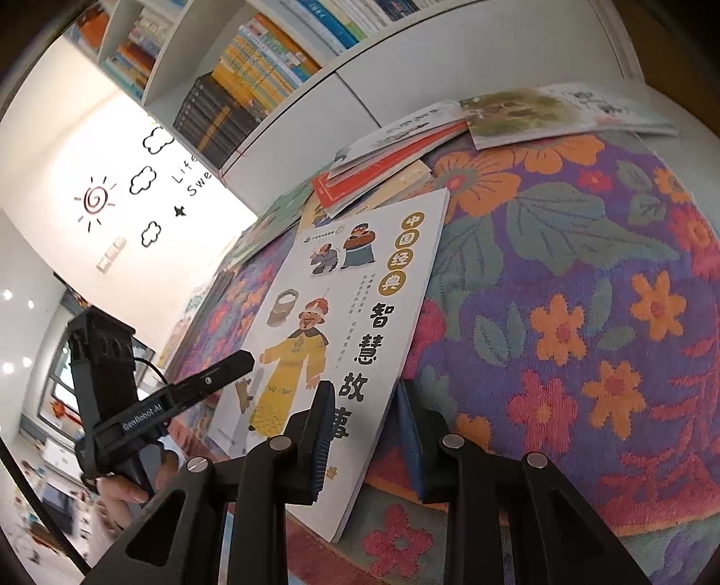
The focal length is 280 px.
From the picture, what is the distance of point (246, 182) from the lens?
642mm

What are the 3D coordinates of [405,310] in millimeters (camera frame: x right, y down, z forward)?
(22, -3, 142)

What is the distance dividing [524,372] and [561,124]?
0.22 meters

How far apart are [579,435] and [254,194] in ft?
2.67

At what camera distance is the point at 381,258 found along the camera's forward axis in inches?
6.98

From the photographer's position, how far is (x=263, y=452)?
0.07 metres

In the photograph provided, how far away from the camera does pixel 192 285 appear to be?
5.056 ft

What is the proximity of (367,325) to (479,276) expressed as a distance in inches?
2.54

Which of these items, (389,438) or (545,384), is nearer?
(545,384)

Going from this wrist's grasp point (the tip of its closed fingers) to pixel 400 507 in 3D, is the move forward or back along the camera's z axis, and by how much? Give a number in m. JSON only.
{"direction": "back", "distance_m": 0.042}

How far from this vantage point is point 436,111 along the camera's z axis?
0.30m

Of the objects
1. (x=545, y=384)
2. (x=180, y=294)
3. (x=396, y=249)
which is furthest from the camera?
(x=180, y=294)

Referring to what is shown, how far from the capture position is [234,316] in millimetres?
320

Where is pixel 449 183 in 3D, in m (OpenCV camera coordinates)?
(0.069, -0.104, 0.191)

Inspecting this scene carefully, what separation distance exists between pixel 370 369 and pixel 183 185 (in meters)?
2.07

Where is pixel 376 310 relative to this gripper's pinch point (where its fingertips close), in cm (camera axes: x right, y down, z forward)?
(0.7, -4.0, 2.5)

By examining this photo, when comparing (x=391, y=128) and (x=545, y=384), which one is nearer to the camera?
(x=545, y=384)

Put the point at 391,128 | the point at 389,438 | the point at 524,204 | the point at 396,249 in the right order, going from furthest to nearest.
the point at 391,128, the point at 396,249, the point at 524,204, the point at 389,438

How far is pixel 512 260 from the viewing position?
0.12 meters

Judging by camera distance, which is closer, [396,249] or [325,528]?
[325,528]

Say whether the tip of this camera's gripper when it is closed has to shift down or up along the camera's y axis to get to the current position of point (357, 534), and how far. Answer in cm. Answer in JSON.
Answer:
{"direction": "down", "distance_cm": 5.2}

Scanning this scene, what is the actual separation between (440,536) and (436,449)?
0.04 m

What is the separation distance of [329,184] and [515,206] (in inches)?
9.44

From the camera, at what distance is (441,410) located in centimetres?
10.3

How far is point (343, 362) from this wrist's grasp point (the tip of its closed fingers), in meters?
0.02

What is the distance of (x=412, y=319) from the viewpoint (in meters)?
0.14

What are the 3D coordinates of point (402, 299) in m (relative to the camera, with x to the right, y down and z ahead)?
(0.022, -0.010, 0.147)
